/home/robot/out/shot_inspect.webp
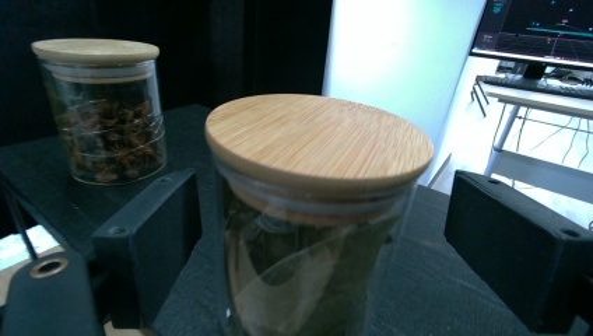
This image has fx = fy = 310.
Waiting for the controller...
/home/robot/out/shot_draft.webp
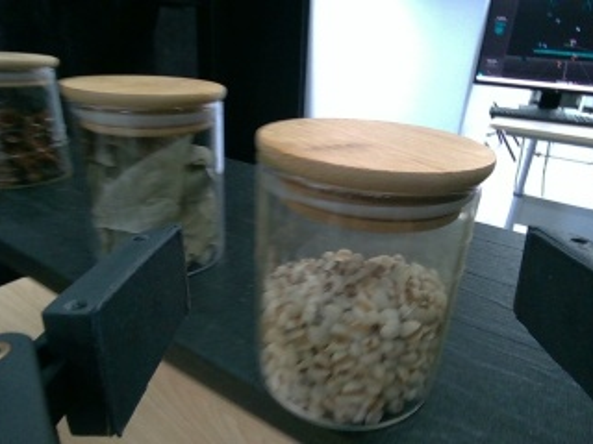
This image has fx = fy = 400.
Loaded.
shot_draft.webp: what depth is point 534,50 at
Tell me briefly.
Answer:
Maybe 144.9cm.
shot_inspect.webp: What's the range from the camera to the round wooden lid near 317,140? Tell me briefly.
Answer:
Around 8.4cm.
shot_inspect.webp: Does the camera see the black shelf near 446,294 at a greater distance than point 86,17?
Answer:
no
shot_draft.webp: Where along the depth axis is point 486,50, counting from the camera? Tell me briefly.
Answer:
Approximately 151.1cm.
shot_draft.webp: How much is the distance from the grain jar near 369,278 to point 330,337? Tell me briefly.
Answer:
Best guess: 2.1cm.
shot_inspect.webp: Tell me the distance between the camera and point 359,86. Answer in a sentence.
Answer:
I'd estimate 170.1cm.
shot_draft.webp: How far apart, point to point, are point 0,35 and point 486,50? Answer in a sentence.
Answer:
I'd say 156.9cm.
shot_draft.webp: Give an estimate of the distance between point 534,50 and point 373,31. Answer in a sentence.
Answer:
The distance is about 61.0cm.
